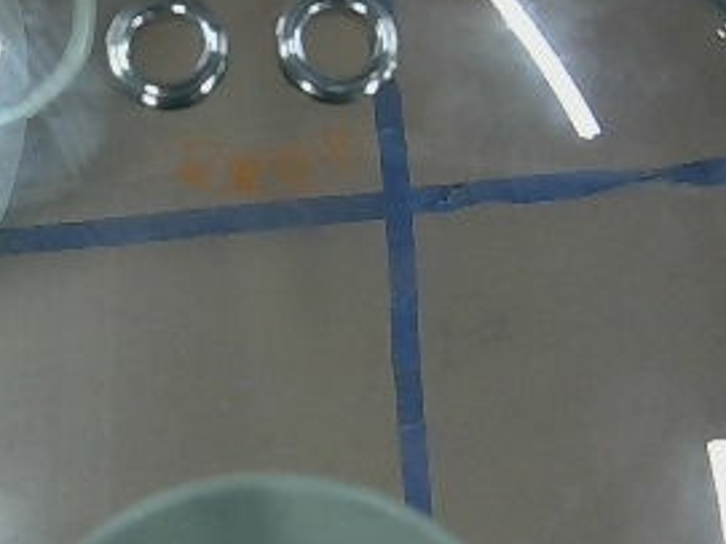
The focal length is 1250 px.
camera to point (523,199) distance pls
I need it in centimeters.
Close to 46.3 centimeters.
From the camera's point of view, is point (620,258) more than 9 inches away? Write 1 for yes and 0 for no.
1
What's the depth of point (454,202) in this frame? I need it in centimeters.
That's 46.0 centimeters.
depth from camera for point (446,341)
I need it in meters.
0.467 meters from the camera.
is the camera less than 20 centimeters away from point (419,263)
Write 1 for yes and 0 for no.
0
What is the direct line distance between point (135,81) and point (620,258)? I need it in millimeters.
The distance is about 267 millimeters.
